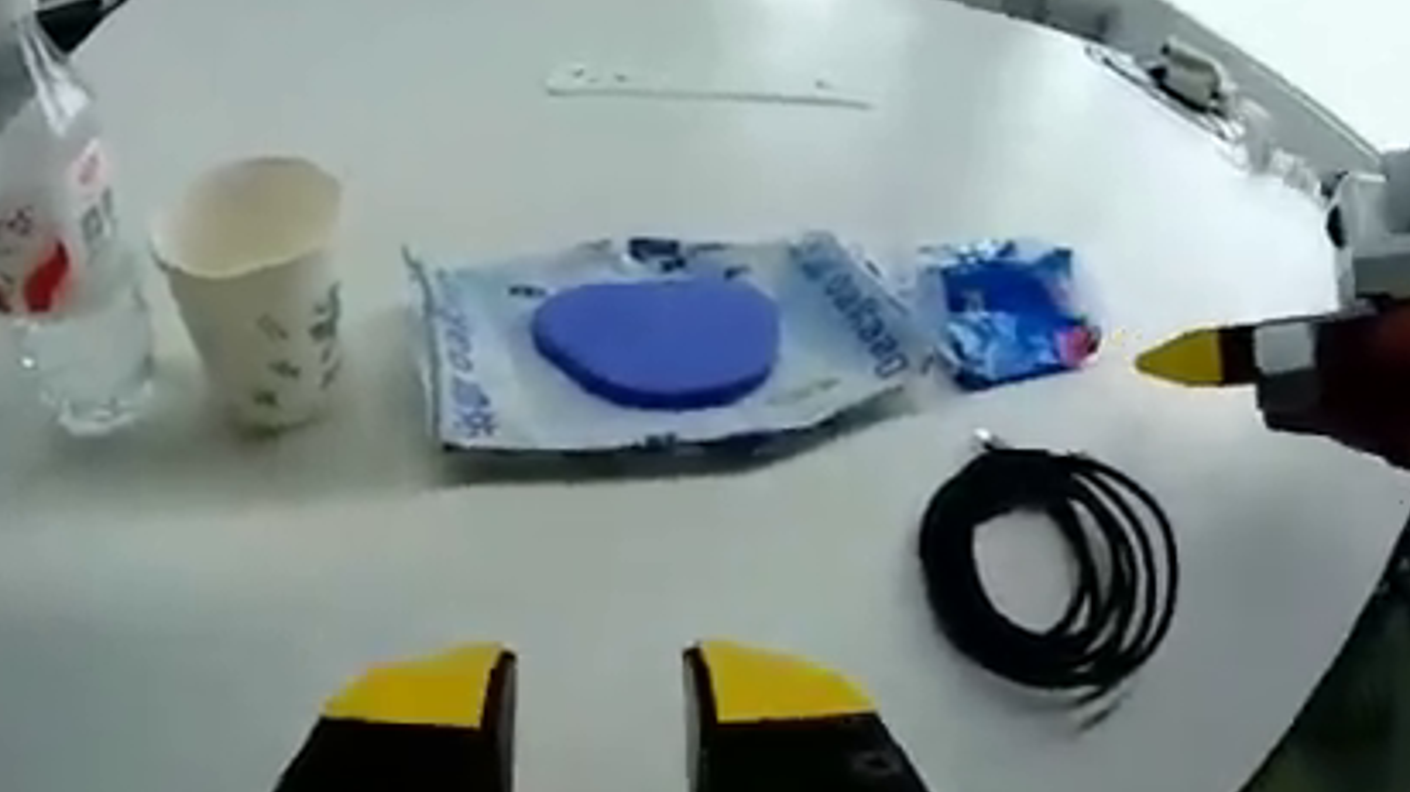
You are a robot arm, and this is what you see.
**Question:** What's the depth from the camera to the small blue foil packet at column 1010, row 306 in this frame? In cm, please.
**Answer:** about 36.0 cm

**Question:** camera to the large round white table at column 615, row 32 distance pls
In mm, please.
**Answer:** about 644 mm

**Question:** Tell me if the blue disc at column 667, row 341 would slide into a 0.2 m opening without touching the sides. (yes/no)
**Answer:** yes

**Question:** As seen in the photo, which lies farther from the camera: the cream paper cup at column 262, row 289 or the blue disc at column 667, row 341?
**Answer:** the blue disc

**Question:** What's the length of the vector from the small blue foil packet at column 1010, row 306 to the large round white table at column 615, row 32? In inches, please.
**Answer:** about 17.6 in

